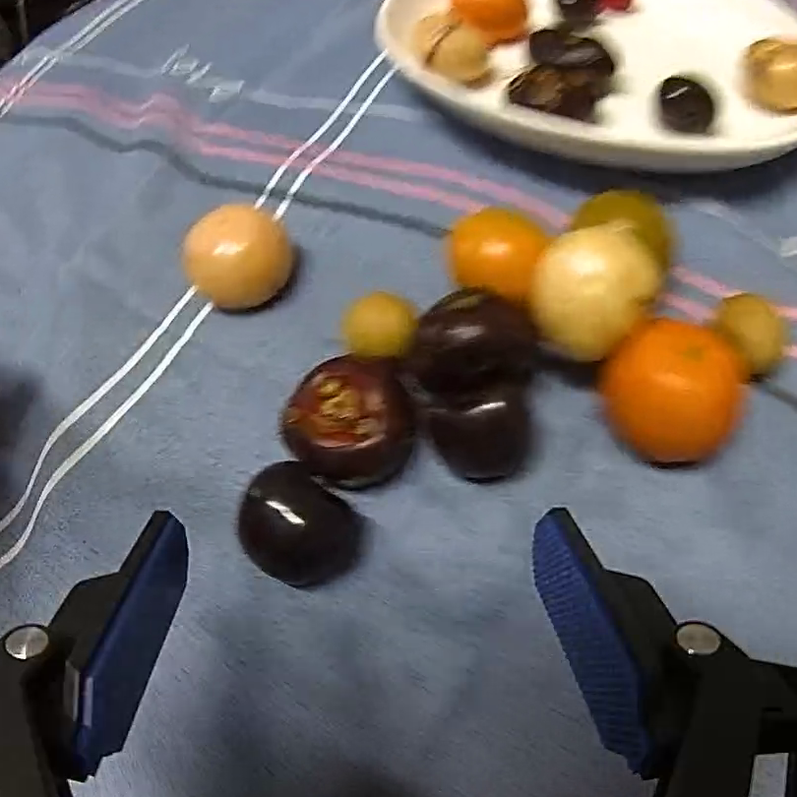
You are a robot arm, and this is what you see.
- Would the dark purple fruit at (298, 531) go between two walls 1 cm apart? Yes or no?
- no
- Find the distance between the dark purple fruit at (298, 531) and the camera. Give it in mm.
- 159 mm or so.
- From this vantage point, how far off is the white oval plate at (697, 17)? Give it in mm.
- Close to 292 mm.
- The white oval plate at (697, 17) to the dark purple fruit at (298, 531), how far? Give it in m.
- About 0.372 m apart.
